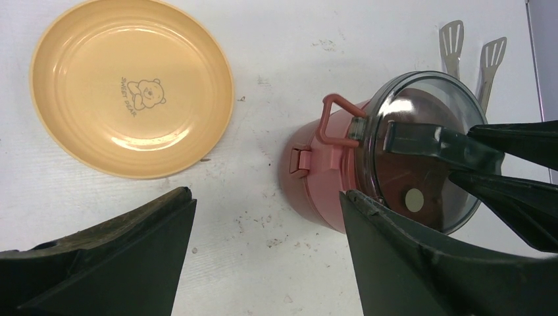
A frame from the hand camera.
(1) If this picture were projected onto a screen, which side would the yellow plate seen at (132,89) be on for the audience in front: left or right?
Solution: left
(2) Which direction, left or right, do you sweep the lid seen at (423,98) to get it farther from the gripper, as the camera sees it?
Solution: right
